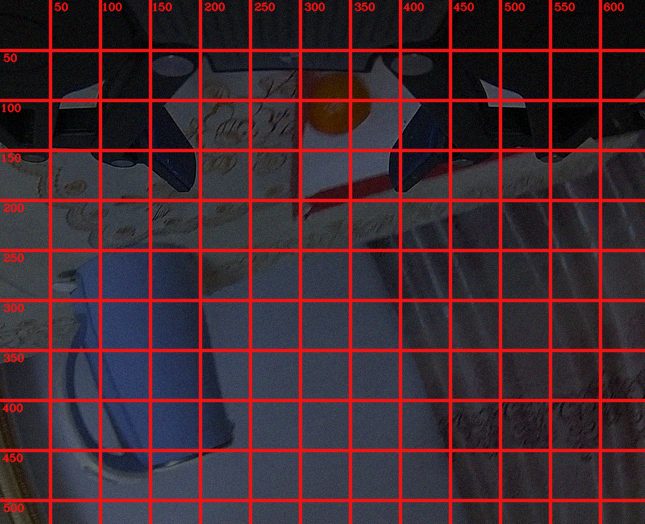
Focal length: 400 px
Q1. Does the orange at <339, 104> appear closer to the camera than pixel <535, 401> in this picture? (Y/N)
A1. Y.

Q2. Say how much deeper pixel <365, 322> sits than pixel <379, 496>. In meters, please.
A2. 0.239 m.

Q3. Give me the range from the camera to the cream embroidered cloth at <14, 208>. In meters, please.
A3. 0.238 m.

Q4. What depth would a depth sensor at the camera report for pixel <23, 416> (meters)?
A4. 0.684 m.

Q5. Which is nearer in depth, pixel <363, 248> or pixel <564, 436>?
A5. Pixel <564, 436>.

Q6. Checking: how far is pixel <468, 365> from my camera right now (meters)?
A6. 1.271 m.

